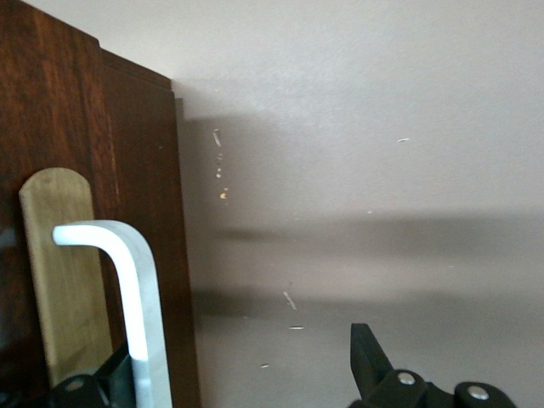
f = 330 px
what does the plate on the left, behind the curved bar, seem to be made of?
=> light-coloured wood
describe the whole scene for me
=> A dark reddish-brown wooden panel, likely a door or cabinet, stands on the left with a curved silver-white handle mounted on a lighter wood plate. Behind it is a plain pale grey wall with scuffs, chips and soft shadows. Black gripper parts with visible screws poke in along the bottom edge.
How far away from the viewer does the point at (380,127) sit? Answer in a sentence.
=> The depth of the point at (380,127) is 23 centimeters.
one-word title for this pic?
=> Handle
